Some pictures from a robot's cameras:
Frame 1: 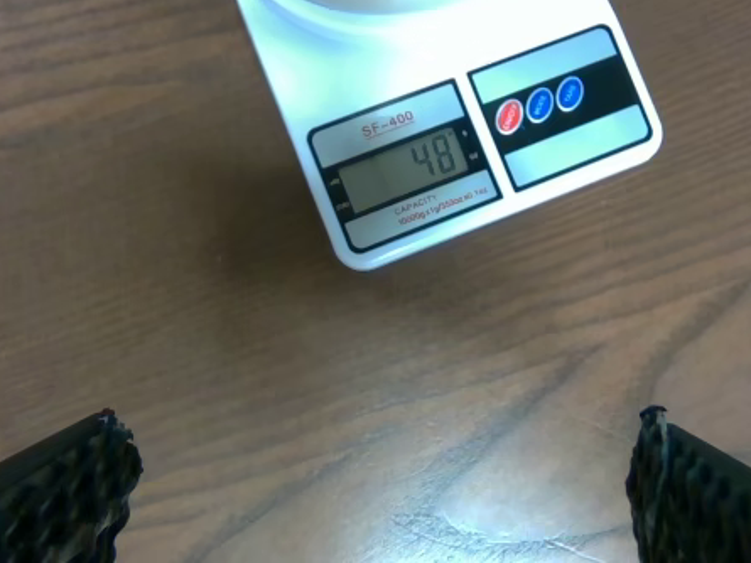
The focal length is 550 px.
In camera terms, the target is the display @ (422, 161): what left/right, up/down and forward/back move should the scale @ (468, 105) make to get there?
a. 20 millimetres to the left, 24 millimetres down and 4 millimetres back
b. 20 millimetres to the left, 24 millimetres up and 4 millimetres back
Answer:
a
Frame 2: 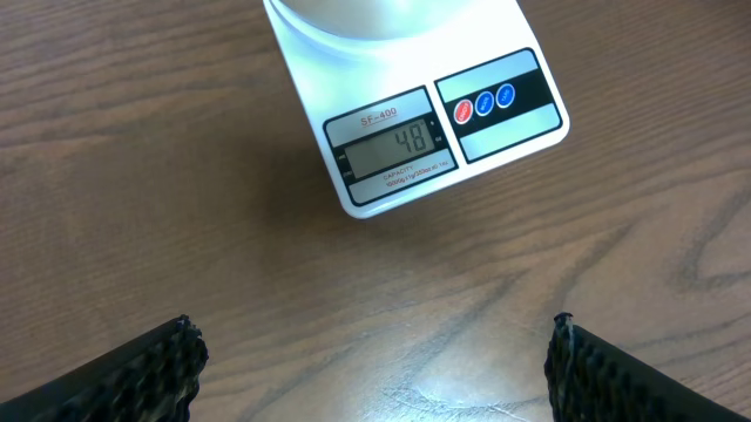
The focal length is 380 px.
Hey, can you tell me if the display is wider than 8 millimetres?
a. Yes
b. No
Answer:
a
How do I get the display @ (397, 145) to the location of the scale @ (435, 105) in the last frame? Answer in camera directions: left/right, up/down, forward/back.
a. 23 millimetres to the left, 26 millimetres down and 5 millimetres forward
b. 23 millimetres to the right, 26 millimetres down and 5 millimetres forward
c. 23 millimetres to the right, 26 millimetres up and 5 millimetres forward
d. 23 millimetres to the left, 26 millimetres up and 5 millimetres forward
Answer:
c
